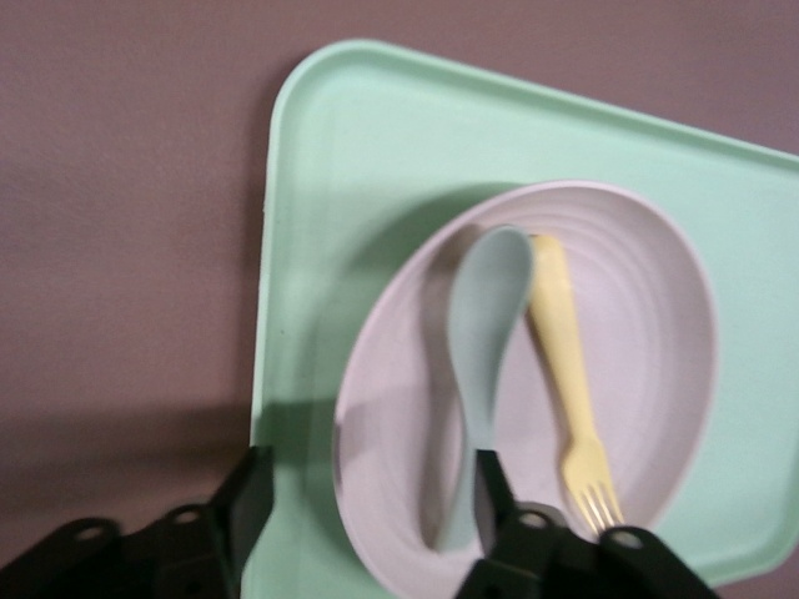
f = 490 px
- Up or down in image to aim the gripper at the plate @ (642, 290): Up.
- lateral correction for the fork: Right.
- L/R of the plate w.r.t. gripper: Right.
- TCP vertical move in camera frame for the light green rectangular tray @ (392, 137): Up.
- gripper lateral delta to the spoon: 0.04 meters to the right.
